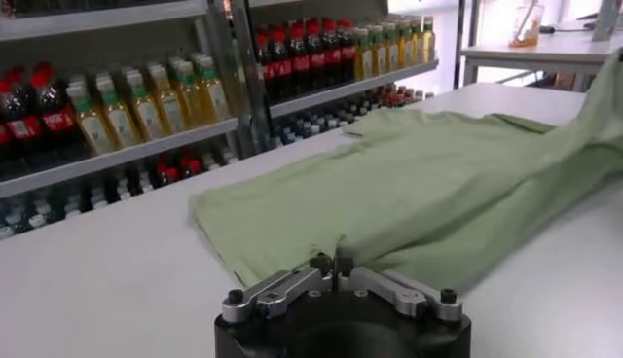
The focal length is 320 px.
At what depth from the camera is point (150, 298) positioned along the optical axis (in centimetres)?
32.0

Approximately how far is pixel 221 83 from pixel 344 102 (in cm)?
66.8

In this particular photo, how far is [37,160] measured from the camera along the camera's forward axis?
2.856ft

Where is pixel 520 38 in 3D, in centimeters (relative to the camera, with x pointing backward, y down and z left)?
(-126.5, -57.9, -83.0)

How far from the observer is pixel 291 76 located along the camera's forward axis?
3.848 ft

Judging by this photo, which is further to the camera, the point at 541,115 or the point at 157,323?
the point at 541,115

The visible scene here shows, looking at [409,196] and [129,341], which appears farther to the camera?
[409,196]

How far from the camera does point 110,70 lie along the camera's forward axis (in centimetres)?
102.1

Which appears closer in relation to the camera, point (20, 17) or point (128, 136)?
point (20, 17)

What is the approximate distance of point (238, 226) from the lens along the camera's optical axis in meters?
0.399

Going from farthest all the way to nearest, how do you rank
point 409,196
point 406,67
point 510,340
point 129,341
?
point 406,67 > point 409,196 > point 129,341 > point 510,340

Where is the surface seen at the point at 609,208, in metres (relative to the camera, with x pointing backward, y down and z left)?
(-0.355, 0.027, -0.333)

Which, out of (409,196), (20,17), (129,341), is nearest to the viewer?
(129,341)

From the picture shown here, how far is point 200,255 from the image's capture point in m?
0.370

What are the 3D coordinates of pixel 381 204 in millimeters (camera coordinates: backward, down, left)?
(-389, 25, -84)

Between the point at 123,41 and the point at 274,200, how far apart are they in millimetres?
1045

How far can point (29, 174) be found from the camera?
33.49 inches

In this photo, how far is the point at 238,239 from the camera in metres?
0.376

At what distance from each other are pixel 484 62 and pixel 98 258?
1441mm

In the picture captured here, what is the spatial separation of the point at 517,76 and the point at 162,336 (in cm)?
319.8

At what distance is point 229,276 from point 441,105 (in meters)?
0.620

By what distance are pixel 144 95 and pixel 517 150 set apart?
95.6 centimetres

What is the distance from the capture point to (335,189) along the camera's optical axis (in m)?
0.440
